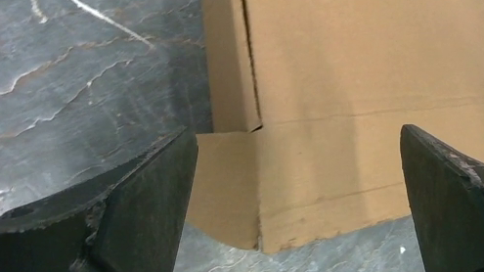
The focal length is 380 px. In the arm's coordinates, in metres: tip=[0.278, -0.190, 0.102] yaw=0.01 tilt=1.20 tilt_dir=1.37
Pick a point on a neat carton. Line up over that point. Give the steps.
Neat carton: pixel (373, 6)
Going straight down, the gripper lands at: (263, 144)
Error right in the image: about 0.064 m
Error up in the image: about 0.080 m
Image right, in the arm's axes = (cos(yaw), sin(yaw)) = (cos(0.01), sin(0.01)) = (1.000, 0.010)
Image up, in the arm's axes = (-sin(yaw), cos(yaw)) = (-0.010, 1.000)
Move = error right * image right + error up * image up = 0.064 * (1.000, 0.010) + 0.080 * (-0.010, 1.000) = (0.063, 0.081) m
Goal = tip + move = (0.278, -0.190) + (0.063, 0.081) = (0.341, -0.109) m
Distance to move = sqrt(0.063^2 + 0.081^2) = 0.103 m
Already lined up (within 0.02 m)? 0.103 >= 0.02, so no
